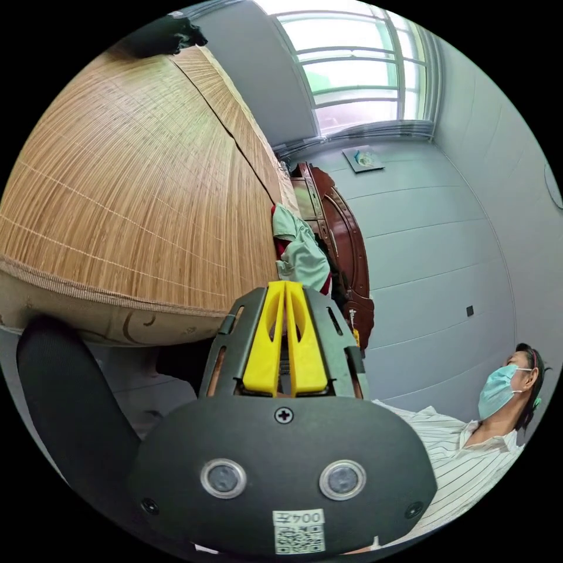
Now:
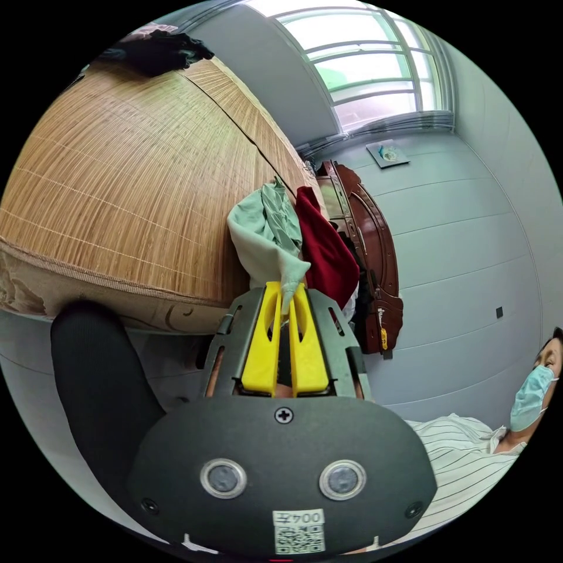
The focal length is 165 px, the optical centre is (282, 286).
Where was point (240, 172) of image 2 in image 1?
[215, 163]
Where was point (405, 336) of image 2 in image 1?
[376, 336]
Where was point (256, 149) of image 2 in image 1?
[234, 142]
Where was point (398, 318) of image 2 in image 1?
[369, 318]
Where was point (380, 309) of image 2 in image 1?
[351, 310]
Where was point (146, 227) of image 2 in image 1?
[101, 216]
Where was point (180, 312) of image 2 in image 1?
[140, 322]
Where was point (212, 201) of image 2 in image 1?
[181, 190]
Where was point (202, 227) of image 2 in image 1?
[167, 219]
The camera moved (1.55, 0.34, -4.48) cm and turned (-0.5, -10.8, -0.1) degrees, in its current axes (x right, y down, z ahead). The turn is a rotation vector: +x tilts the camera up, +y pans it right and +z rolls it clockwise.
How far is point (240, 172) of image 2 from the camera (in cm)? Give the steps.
Match in image 1: (215, 163)
Lens distortion: too large to triangulate
Depth by eye ≈ 49.8 cm
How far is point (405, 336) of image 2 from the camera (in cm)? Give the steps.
Match in image 1: (376, 336)
Lens distortion: too large to triangulate
Depth by eye ≈ 140.6 cm
